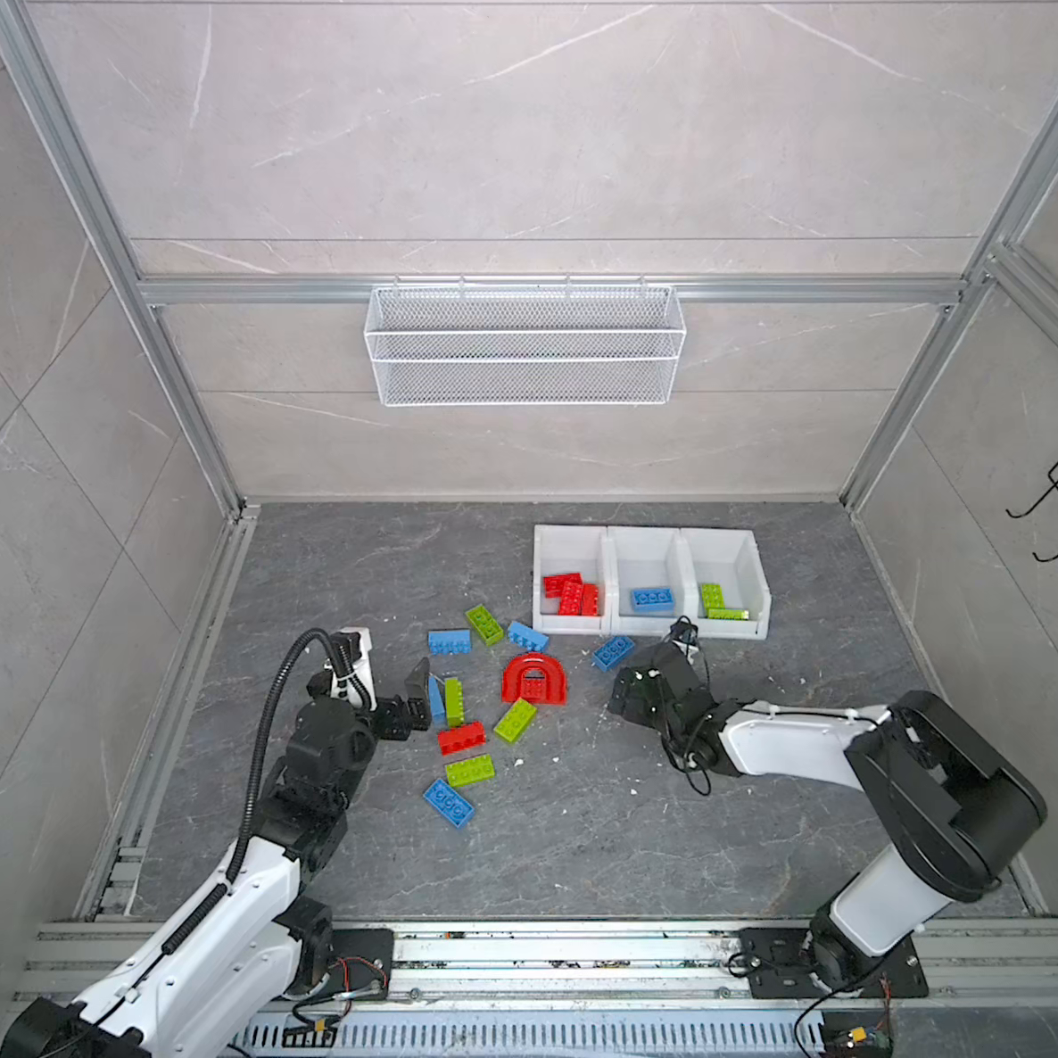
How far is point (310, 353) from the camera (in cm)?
102.8
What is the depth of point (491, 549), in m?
1.16
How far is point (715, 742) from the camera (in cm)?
67.8
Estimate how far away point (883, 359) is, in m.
1.04
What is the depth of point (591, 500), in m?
1.25
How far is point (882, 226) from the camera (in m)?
0.89
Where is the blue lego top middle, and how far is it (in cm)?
(519, 634), 101.0 cm
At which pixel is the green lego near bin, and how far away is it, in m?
(711, 596), 1.079 m
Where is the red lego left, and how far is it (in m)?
(451, 740), 0.911 m
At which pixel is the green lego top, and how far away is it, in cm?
(485, 625), 103.6 cm
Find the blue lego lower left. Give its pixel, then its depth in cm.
(456, 809), 84.9 cm
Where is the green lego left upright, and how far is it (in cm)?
(453, 690), 95.6 cm
